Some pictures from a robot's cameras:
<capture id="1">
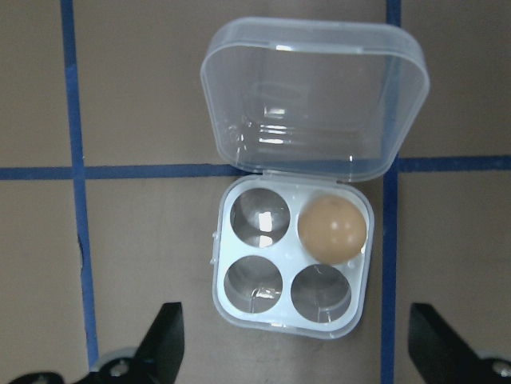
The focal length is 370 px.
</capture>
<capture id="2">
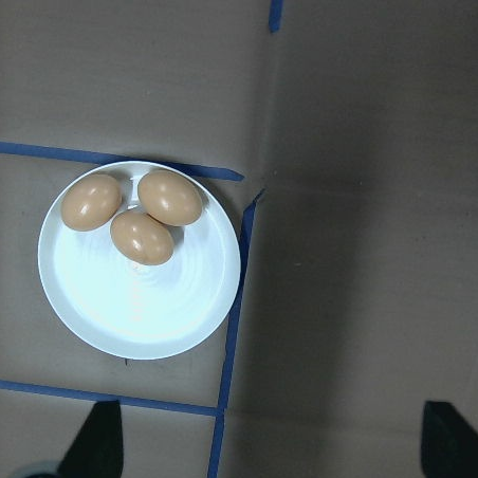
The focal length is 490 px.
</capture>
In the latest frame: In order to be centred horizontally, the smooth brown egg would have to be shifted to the right.
